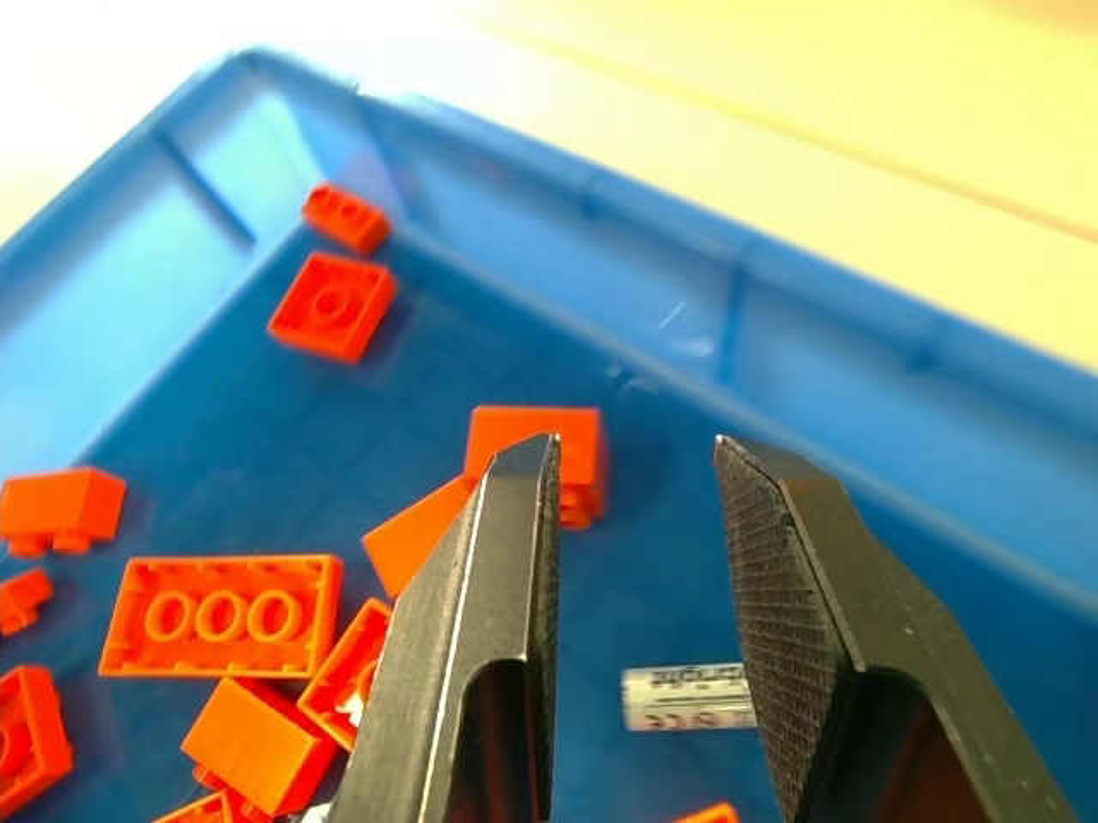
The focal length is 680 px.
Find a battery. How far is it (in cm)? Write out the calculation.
Pixel: (687, 696)
Edges: (686, 666), (689, 729)
Apparent size = sqrt((689 - 686)^2 + (729 - 666)^2) = 63 px
Physical size: about 1.3 cm
Depth = focal length * physical size / apparent size = 680 * 1.3 / 63 = 14.0 cm
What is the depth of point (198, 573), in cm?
18.0
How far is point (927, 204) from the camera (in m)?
0.20
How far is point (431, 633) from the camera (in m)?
0.06
